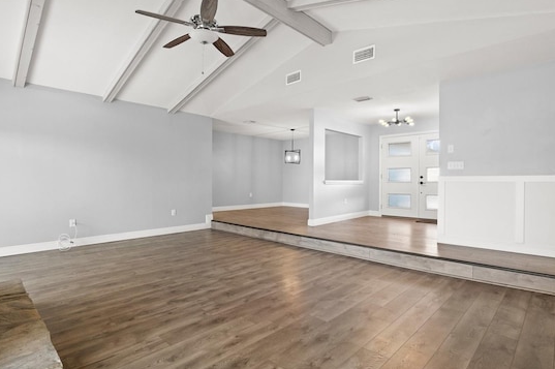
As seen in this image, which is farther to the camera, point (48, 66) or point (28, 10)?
point (48, 66)

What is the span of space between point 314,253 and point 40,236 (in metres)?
4.68

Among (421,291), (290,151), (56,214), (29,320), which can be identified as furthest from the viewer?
(290,151)

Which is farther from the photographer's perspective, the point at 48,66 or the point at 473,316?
the point at 48,66

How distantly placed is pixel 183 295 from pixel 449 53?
433cm

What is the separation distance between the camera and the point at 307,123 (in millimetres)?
8165

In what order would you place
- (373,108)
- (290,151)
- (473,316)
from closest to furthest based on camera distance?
1. (473,316)
2. (373,108)
3. (290,151)

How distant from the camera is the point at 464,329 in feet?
8.02

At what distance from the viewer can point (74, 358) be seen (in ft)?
6.90

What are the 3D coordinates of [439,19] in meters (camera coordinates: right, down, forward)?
(2.05, -2.08, 3.65)

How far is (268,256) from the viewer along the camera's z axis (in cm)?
477

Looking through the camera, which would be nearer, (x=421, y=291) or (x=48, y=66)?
(x=421, y=291)

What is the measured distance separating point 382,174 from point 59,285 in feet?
25.1

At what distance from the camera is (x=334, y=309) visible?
283cm

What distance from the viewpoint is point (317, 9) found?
12.9ft

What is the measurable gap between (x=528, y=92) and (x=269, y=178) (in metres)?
8.32

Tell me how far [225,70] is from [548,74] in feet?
16.0

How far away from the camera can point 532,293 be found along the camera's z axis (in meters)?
3.20

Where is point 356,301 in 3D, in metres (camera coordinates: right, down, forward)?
(0.81, 1.20, 3.02)

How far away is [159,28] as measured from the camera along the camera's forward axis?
159 inches

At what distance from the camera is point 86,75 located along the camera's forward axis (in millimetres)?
5061

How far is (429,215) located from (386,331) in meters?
6.15

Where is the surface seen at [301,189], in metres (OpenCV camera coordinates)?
(0.92, 0.19, 11.16)
